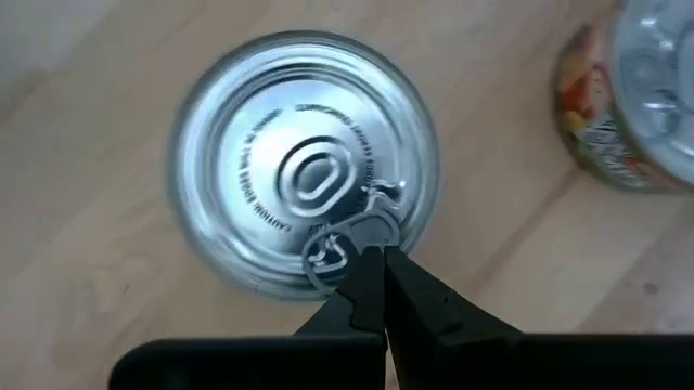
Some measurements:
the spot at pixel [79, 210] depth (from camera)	0.129m.
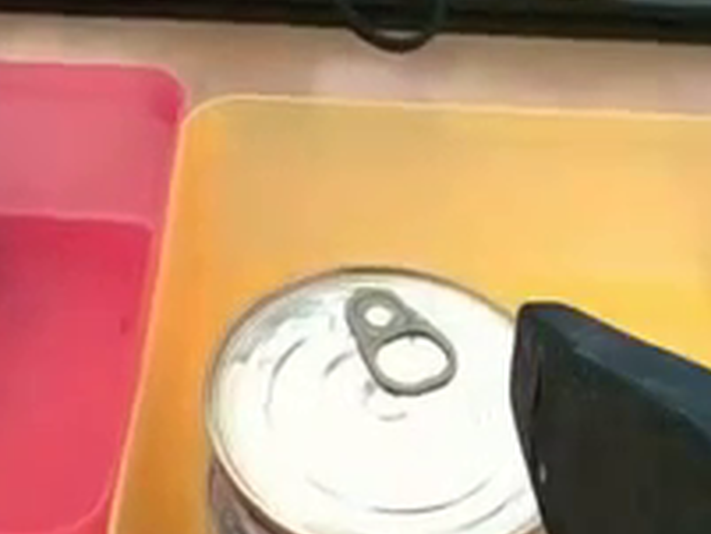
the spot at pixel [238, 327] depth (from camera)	0.295m.
